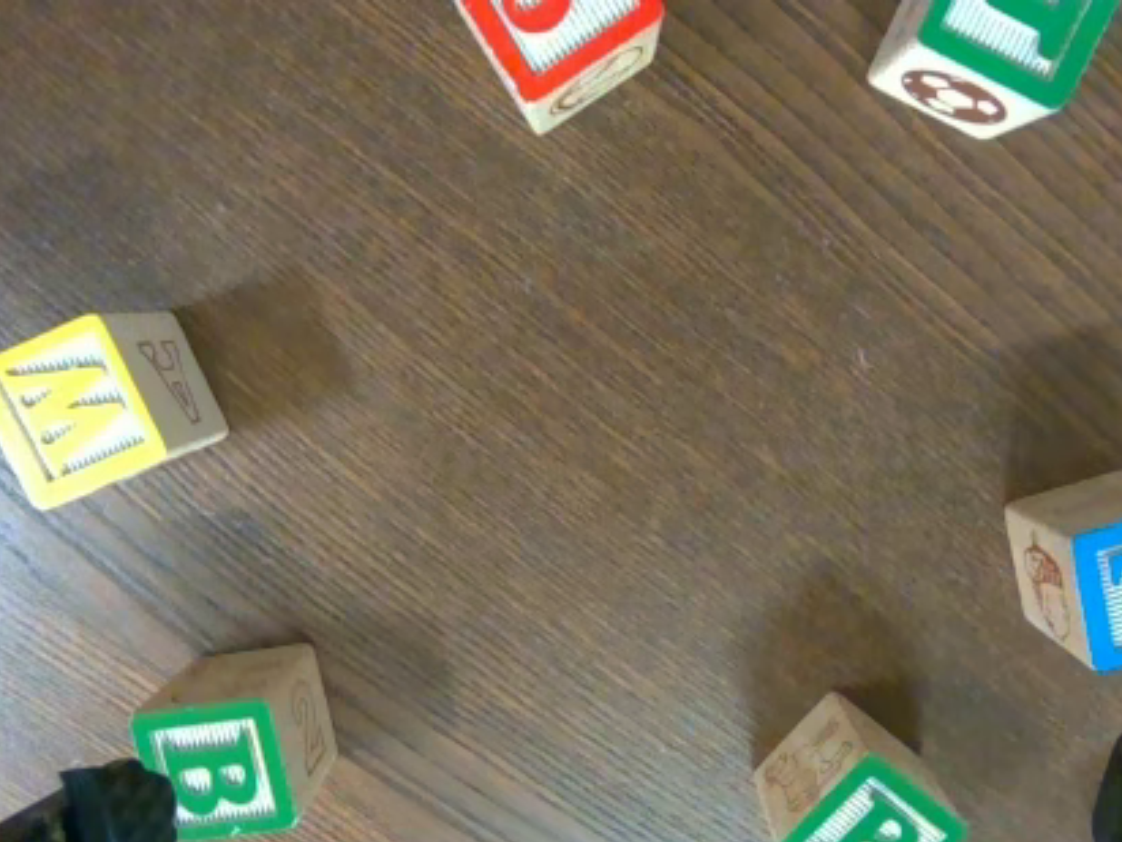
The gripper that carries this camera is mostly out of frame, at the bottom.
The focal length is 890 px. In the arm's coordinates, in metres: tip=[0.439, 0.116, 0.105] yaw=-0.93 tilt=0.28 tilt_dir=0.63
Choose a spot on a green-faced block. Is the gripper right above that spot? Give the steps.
Green-faced block: at (864, 821)
Going straight down, the gripper lands at: (602, 551)
Offset right in the picture ≈ 0.056 m
Offset up in the picture ≈ -0.050 m
Picture right, in the arm's axes = (cos(yaw), sin(yaw)) = (cos(-0.93), sin(-0.93)) = (0.598, -0.802)
Picture up, in the arm's axes = (-sin(yaw), cos(yaw)) = (0.802, 0.598)
Move = offset right × picture right + offset up × picture up = 0.056 × (0.598, -0.802) + (-0.050) × (0.802, 0.598) = (-0.007, -0.075) m
Target = tip + move = (0.439, 0.116) + (-0.007, -0.075) = (0.432, 0.041) m
Distance to move = √((-0.007)² + (-0.075)²) = 0.075 m
Lined up (within 0.02 m)? 0.075 ≥ 0.02, so no
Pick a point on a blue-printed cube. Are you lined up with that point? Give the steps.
Blue-printed cube: at (1117, 540)
Going straight down, the gripper lands at: (602, 551)
Offset right in the picture ≈ 0.102 m
Offset up in the picture ≈ 0.011 m
Picture right, in the arm's axes = (cos(yaw), sin(yaw)) = (cos(-0.93), sin(-0.93)) = (0.598, -0.802)
Picture up, in the arm's axes = (-sin(yaw), cos(yaw)) = (0.802, 0.598)
Move = offset right × picture right + offset up × picture up = 0.102 × (0.598, -0.802) + 0.011 × (0.802, 0.598) = (0.070, -0.075) m
Target = tip + move = (0.439, 0.116) + (0.070, -0.075) = (0.509, 0.041) m
Distance to move = √(0.070² + (-0.075)²) = 0.103 m
Lined up (within 0.02 m)? 0.103 ≥ 0.02, so no
